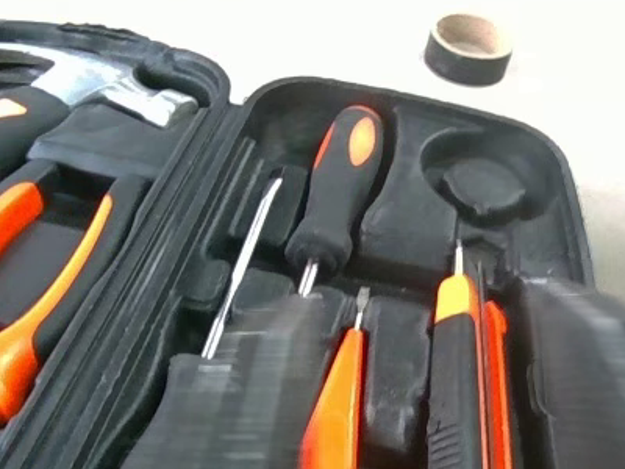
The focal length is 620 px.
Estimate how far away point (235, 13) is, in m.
0.356
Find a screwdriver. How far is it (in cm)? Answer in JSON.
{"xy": [349, 155], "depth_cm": 24.3}
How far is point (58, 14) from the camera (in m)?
0.333
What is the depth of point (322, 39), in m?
0.348
